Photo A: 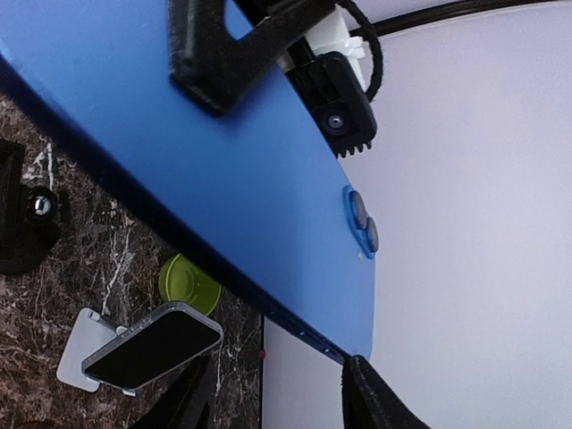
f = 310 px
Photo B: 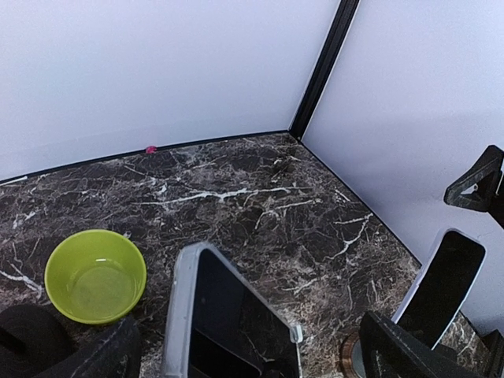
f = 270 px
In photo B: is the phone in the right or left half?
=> right
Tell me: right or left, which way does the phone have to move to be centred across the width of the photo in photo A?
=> right
